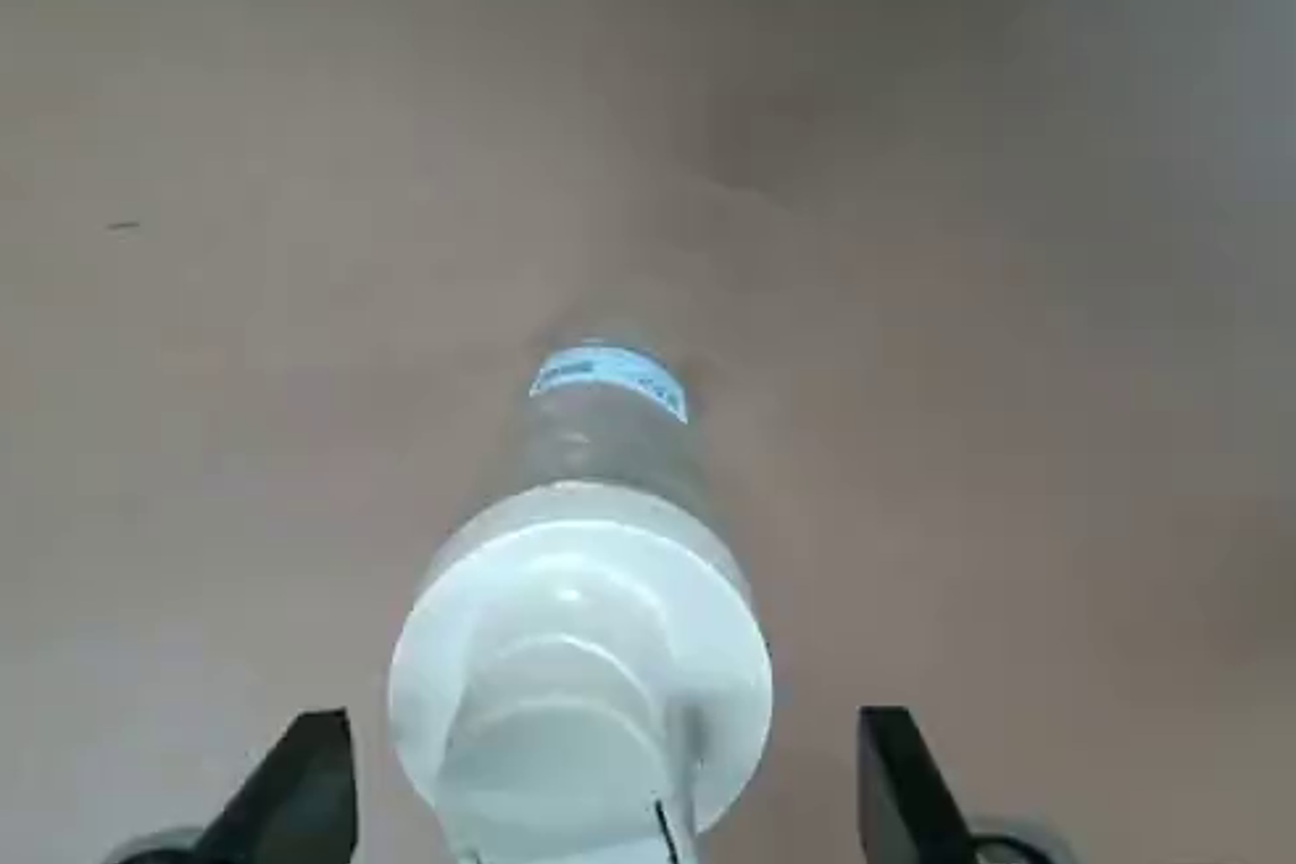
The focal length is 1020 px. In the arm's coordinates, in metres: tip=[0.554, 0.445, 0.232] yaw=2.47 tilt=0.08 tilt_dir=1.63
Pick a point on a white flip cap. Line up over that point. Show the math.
White flip cap: pixel (583, 707)
Where the gripper would land: (613, 730)
Gap right in the picture ≈ -0.003 m
Gap up in the picture ≈ 0.022 m
Picture right, in the arm's axes = (cos(yaw), sin(yaw)) = (cos(2.47), sin(2.47)) = (-0.783, 0.622)
Picture up, in the arm's axes = (-sin(yaw), cos(yaw)) = (-0.622, -0.783)
Move = gap right × picture right + gap up × picture up = -0.003 × (-0.783, 0.622) + 0.022 × (-0.622, -0.783) = (-0.011, -0.019) m
Goal = tip + move = (0.554, 0.445) + (-0.011, -0.019) = (0.543, 0.426) m
Distance to move = √((-0.011)² + (-0.019)²) = 0.022 m
Lined up before the move (within 0.02 m)? 0.022 ≥ 0.02, so no
